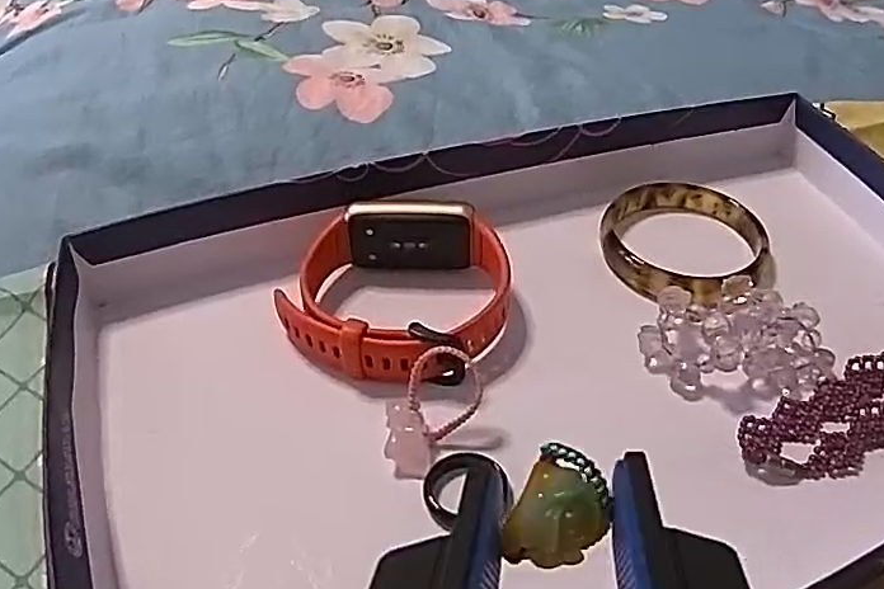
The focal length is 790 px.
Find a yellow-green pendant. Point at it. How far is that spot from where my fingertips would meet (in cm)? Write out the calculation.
Where the fingertips would meet: pixel (551, 485), depth ≈ 13.1 cm
Yellow-green pendant: pixel (560, 537), depth ≈ 11.9 cm
Ahead = object depth − fingertip depth = 11.9 − 13.1 = -1.2 cm
Right of the fingertips ≈ 0.2 cm
Down from the fingertips ≈ 0.6 cm
Straight-line distance = √(ahead² + right² + down²) = √((-1.2)² + 0.2² + 0.6²) = 1.4 cm
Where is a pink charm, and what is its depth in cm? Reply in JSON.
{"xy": [409, 416], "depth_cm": 20.9}
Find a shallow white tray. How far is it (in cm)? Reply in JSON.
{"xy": [240, 479], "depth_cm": 19.5}
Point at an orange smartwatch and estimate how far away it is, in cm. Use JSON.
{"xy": [405, 290], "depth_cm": 25.7}
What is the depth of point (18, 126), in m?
0.404
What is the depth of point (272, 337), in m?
0.235
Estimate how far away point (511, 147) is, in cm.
28.0
